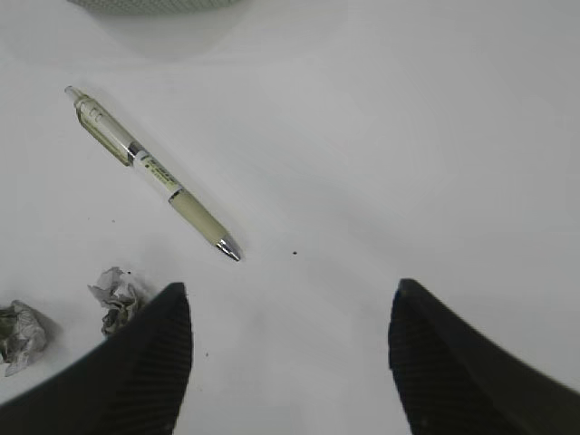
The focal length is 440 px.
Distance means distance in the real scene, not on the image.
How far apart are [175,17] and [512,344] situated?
28.4 cm

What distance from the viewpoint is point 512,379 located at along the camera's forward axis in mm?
73

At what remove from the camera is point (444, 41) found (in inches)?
10.76

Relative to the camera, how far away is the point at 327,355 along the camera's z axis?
266mm

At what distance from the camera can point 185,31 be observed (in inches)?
10.98

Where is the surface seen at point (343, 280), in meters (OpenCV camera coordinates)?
(0.031, 0.048, 0.268)

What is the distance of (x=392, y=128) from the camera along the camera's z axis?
27.2 centimetres

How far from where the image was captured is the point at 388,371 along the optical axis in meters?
0.264

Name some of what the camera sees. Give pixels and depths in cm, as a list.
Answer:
- cream pen (149,173): 26.5 cm

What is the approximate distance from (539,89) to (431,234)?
10.9cm

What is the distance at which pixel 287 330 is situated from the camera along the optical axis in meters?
0.267

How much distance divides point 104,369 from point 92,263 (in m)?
0.214

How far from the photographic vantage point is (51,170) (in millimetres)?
276

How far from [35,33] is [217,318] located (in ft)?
0.694

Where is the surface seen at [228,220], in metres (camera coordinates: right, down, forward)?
(-0.039, 0.012, 0.272)
